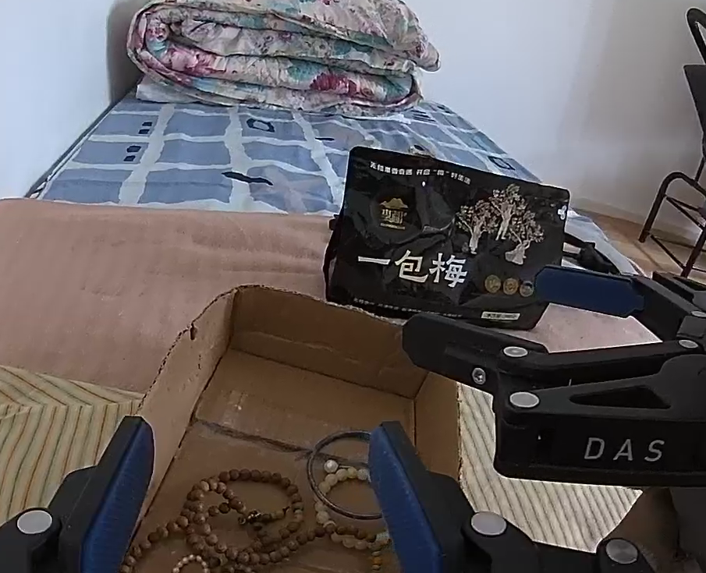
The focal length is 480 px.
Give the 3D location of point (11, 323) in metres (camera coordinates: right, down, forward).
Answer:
(-0.282, 0.030, 0.326)

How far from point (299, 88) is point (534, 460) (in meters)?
1.113

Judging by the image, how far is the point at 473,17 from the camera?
150.2 centimetres

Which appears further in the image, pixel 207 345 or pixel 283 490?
pixel 207 345

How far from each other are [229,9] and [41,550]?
1.099m

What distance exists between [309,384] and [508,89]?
5.564 ft

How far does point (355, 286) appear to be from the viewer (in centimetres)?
44.8

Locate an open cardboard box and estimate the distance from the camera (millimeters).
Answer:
(335, 354), 363 millimeters

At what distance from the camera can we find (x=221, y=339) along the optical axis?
1.129 feet

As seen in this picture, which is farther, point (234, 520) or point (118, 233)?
point (118, 233)

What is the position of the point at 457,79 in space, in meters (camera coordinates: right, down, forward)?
(0.410, -0.751, 1.634)

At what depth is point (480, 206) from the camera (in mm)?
445

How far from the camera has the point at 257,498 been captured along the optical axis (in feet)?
0.872

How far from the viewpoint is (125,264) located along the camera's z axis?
1.433 ft

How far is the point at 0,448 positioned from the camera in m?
0.233

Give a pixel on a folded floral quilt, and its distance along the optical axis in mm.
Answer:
[280,42], 1014 mm

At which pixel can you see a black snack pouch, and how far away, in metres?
[444, 241], 0.452 metres

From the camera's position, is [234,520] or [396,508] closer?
[396,508]

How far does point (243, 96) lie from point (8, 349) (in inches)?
35.52

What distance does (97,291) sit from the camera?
0.392m
